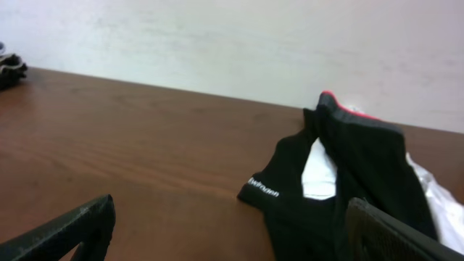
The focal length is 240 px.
lateral correction for the black cloth at (363, 141): Right.
fingertip approach distance the black cloth at (363, 141): 29.4 centimetres.
